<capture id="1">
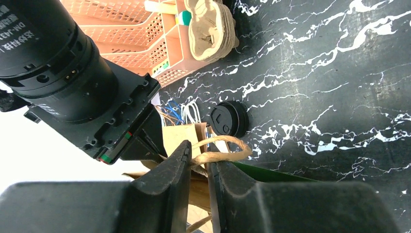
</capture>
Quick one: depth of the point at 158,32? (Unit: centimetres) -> 68.1 centimetres.
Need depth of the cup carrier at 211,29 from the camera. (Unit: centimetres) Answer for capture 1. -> 46.9 centimetres.
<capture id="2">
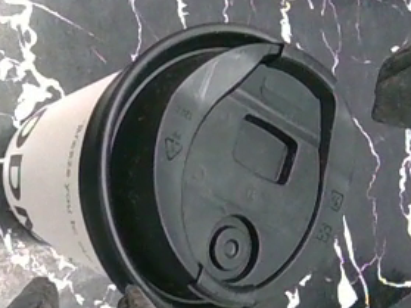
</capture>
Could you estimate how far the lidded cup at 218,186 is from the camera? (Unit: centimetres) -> 17.2 centimetres.
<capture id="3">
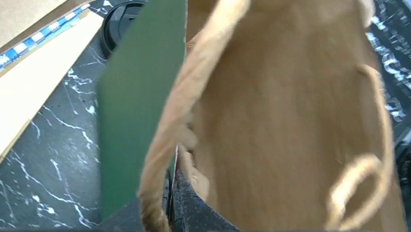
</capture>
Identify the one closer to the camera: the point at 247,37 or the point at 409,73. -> The point at 247,37.
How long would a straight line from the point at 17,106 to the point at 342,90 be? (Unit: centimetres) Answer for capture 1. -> 38.4 centimetres.
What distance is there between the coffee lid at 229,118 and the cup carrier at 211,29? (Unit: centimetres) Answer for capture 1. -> 20.6 centimetres.
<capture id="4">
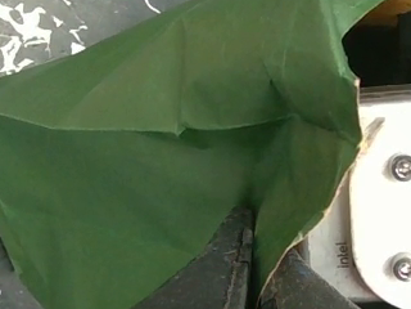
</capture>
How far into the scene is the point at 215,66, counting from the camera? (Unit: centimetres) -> 12.9 centimetres.
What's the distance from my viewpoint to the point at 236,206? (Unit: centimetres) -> 14.2 centimetres.
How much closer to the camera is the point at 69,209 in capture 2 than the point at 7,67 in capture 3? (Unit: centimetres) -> 17.8 centimetres.
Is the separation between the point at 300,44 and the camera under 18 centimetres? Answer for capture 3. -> No.
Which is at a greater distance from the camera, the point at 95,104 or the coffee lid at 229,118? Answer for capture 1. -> The coffee lid at 229,118.
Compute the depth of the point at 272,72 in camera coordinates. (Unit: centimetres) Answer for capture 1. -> 39.8 centimetres.
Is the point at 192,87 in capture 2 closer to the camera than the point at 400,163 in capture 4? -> No.
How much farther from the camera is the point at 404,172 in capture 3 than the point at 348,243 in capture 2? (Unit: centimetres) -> 13.6 centimetres.
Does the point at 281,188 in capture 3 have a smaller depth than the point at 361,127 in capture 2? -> Yes.
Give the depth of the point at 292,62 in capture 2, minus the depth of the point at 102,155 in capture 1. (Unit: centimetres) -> 2.8 centimetres.
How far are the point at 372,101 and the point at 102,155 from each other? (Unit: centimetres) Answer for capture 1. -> 33.8 centimetres.
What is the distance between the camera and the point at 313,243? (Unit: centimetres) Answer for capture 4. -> 11.0 centimetres.
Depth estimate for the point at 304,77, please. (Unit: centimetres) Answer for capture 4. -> 10.5 centimetres.
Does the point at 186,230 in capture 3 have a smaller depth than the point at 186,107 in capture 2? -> Yes.
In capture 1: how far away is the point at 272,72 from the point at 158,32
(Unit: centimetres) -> 43.9 centimetres.
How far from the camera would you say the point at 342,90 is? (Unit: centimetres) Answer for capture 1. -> 31.1 centimetres.
